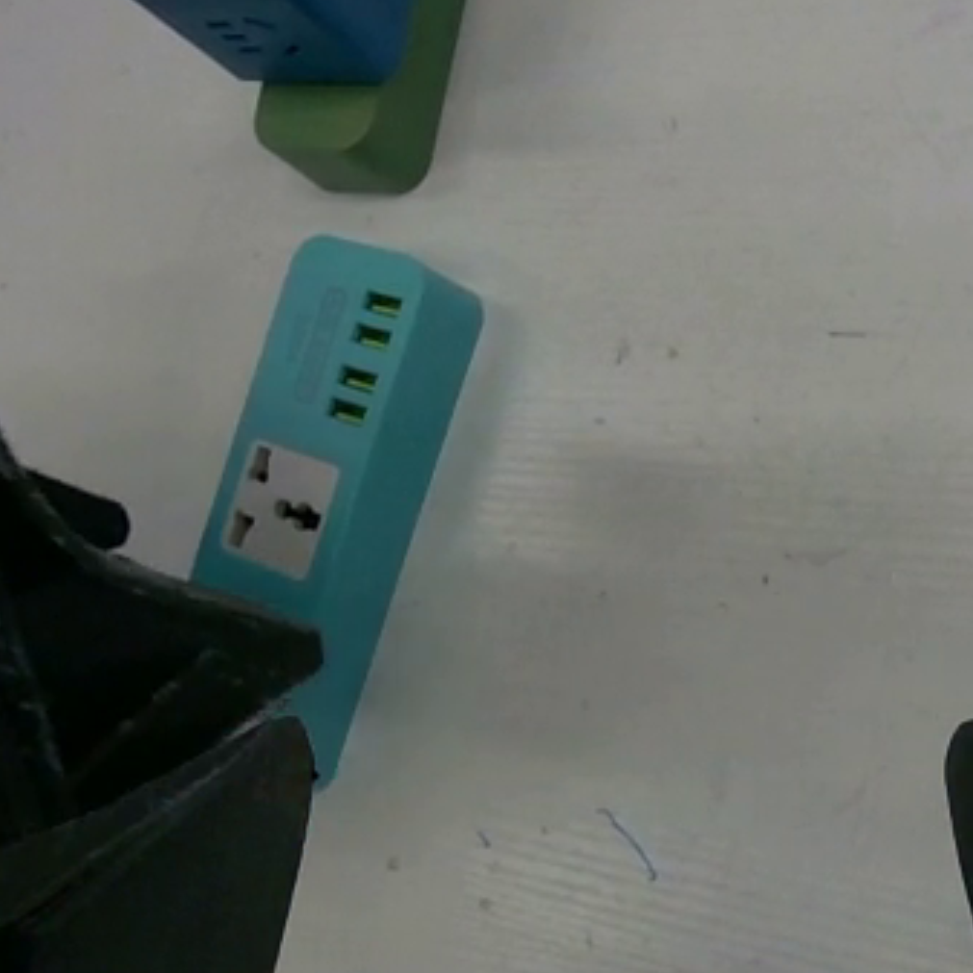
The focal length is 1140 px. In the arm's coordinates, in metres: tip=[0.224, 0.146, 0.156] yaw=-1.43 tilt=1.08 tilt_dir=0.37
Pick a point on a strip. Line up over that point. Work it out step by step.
Strip: at (342, 483)
Spot straight below the gripper: (864, 766)
Offset right in the picture ≈ -0.133 m
Offset up in the picture ≈ 0.076 m
Picture right, in the arm's axes = (cos(yaw), sin(yaw)) = (cos(-1.43), sin(-1.43)) = (0.140, -0.990)
Picture up, in the arm's axes = (-sin(yaw), cos(yaw)) = (0.990, 0.140)
Move = offset right × picture right + offset up × picture up = -0.133 × (0.140, -0.990) + 0.076 × (0.990, 0.140) = (0.057, 0.142) m
Target = tip + move = (0.224, 0.146) + (0.057, 0.142) = (0.281, 0.288) m
Length of the move = √(0.057² + 0.142²) = 0.153 m
Lined up before moving (within 0.02 m)? 0.153 ≥ 0.02, so no
